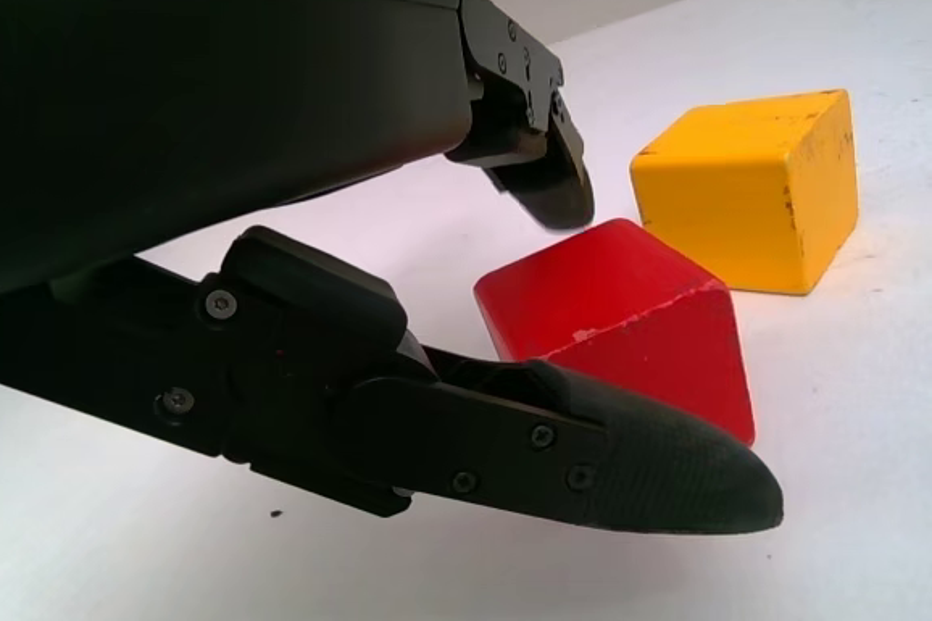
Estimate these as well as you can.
Q: Guess how far the yellow block at (747, 189) is from the lens. Measure in metres. No need to be exact.
A: 0.17
Q: Looking at the yellow block at (747, 189), how wide is it? Measure in metres. No need to be exact.
A: 0.07
